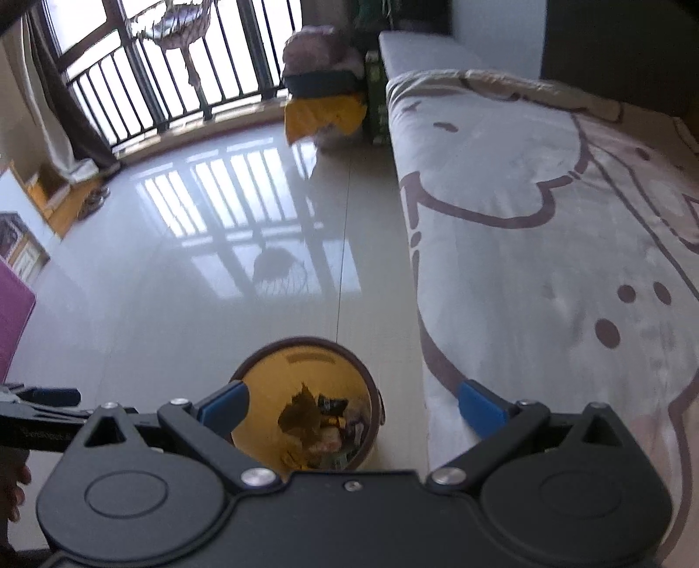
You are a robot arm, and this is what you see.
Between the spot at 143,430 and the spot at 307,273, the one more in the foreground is the spot at 143,430.
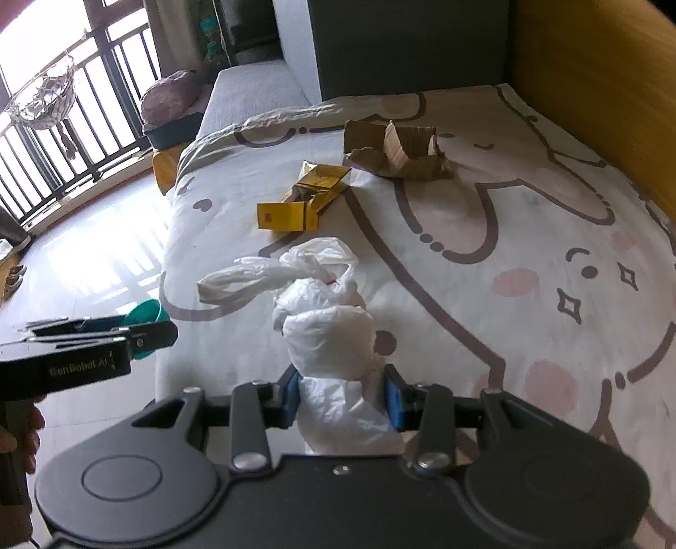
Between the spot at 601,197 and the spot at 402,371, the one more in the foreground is the spot at 402,371.
